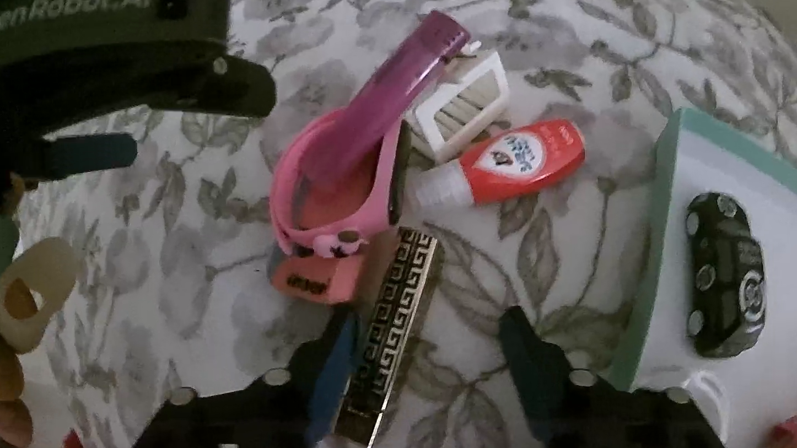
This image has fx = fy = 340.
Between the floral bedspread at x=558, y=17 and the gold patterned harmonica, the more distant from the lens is the floral bedspread.
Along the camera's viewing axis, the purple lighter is 0.11 meters out.
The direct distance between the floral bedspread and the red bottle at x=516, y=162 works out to 0.13 meters.
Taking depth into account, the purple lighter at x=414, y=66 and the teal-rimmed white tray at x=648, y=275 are 0.11 meters apart.
